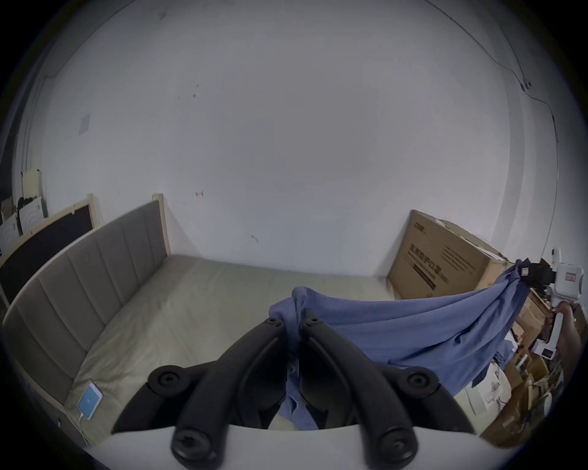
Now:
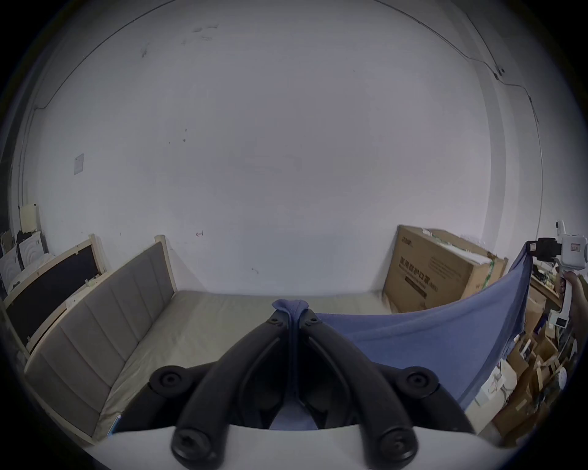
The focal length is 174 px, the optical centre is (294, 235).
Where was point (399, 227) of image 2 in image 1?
[412, 211]
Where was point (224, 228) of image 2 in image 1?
[226, 189]
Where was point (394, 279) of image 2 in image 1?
[401, 266]
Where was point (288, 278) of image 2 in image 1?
[289, 251]
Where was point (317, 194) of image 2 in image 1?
[330, 162]
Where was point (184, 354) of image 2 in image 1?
[167, 322]
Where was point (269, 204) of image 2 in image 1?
[277, 167]
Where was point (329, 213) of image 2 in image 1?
[341, 185]
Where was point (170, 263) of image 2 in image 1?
[166, 224]
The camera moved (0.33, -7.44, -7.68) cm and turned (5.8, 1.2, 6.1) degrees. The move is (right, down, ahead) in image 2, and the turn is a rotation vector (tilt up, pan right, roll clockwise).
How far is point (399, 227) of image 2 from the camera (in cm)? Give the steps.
Same point in image 1: (412, 211)
Lens distortion: too large to triangulate
Estimated depth ≈ 103.1 cm
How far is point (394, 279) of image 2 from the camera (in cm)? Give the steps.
Same point in image 1: (401, 266)
Lens distortion: too large to triangulate
Estimated depth ≈ 105.8 cm
